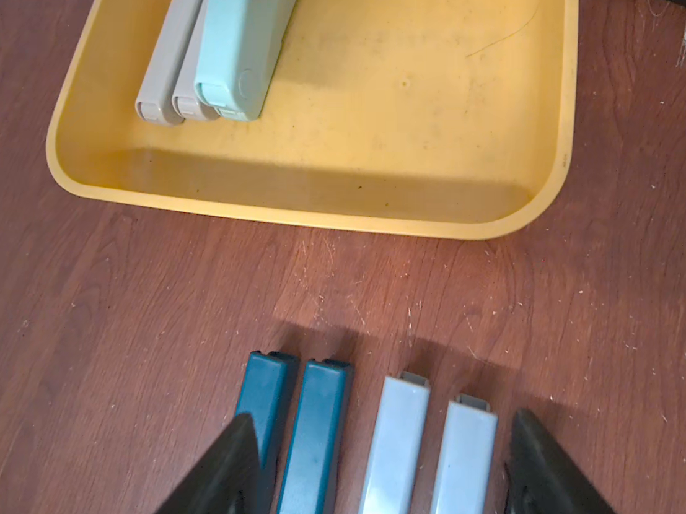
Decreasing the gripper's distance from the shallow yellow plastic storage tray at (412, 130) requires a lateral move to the right.
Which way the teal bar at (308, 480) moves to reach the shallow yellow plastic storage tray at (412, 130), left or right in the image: right.
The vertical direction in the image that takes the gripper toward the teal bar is down.
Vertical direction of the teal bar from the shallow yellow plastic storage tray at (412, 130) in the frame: down
